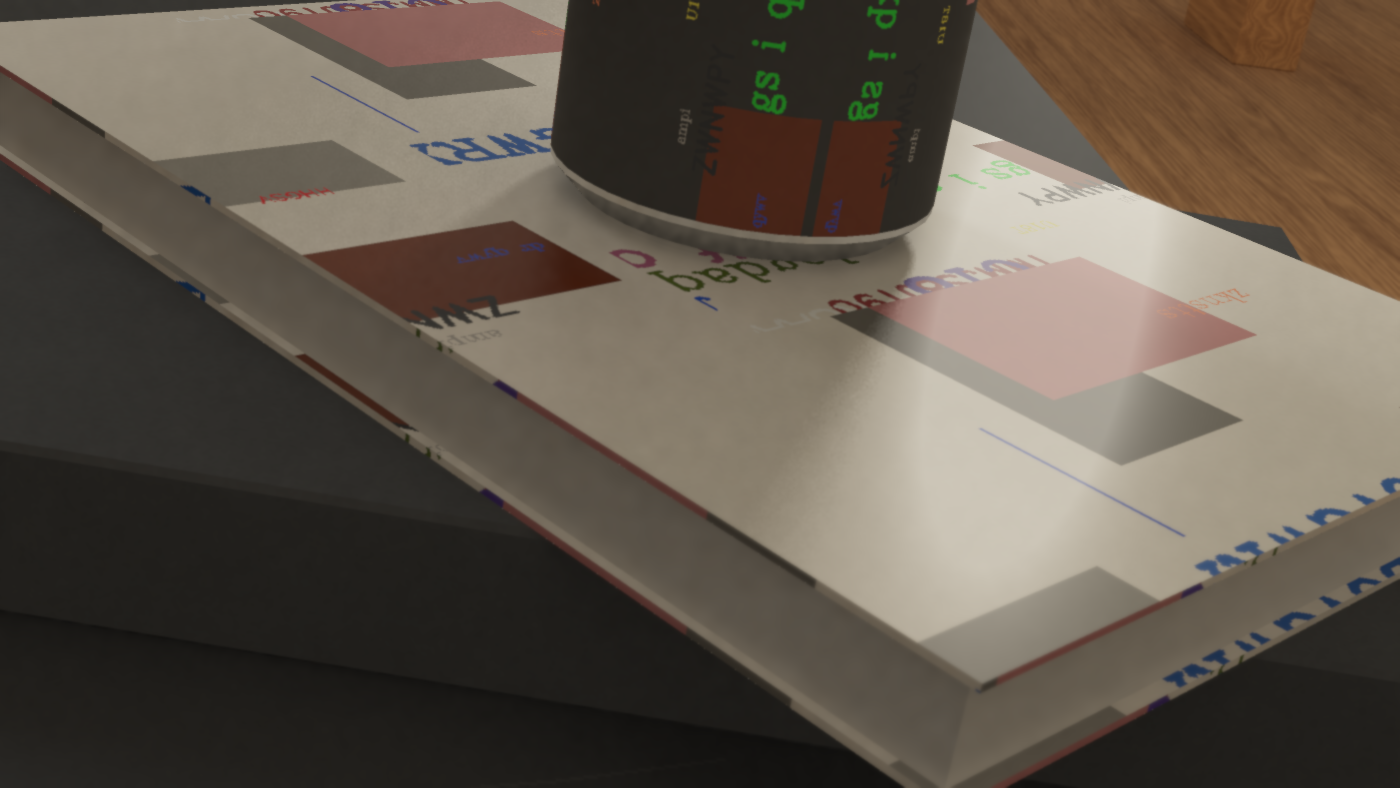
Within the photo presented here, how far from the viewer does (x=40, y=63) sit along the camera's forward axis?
0.914 feet

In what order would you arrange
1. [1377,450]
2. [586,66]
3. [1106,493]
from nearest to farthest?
[1106,493] < [1377,450] < [586,66]

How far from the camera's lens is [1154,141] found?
9.515 feet

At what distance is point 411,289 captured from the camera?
225 millimetres

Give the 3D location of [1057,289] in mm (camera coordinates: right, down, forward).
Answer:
(47, -14, 259)

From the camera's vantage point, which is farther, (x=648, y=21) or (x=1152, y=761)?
(x=648, y=21)

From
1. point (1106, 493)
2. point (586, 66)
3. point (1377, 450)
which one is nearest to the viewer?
point (1106, 493)

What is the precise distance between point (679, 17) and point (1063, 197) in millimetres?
84

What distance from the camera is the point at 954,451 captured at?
0.208 m

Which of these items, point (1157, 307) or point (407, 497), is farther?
point (1157, 307)

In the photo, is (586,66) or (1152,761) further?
(586,66)

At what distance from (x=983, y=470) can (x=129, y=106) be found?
13.3cm

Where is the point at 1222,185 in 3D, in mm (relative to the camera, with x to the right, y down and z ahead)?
(729, -291, 2743)

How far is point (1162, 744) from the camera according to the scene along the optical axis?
213 millimetres

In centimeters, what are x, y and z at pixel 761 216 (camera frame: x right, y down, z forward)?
(0.8, -2.2, 24.5)

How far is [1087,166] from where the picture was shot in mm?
441

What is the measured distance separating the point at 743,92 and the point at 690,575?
0.234 ft

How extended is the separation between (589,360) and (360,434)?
28mm

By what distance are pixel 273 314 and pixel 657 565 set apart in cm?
6.9

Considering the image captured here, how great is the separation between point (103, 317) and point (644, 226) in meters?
0.068

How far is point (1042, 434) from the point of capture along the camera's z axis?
0.215 metres

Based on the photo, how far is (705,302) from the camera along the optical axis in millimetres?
235

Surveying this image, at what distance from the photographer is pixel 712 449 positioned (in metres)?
0.199
